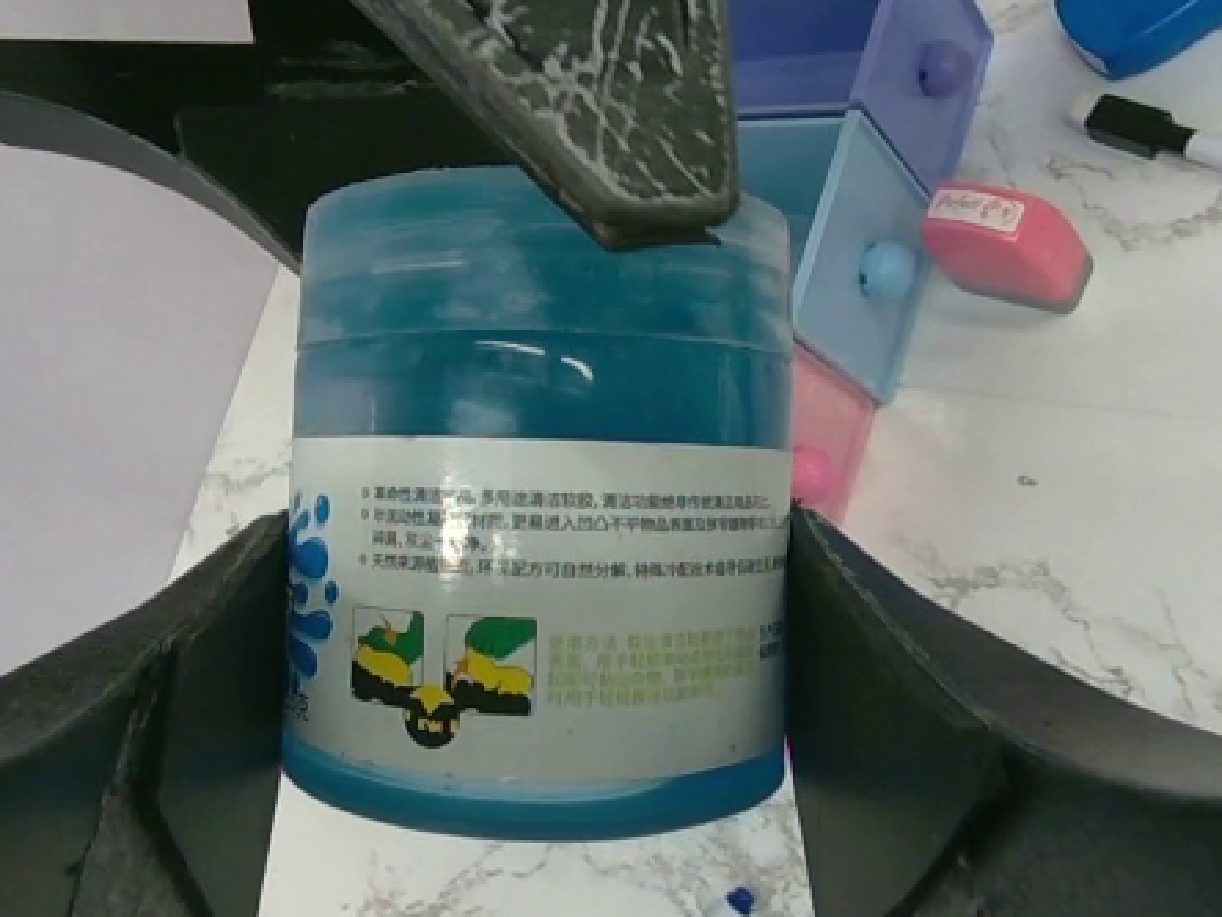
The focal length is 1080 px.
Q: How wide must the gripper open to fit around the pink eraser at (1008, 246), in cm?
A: Approximately 5.6 cm
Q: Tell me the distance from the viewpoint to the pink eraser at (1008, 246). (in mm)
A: Approximately 326 mm
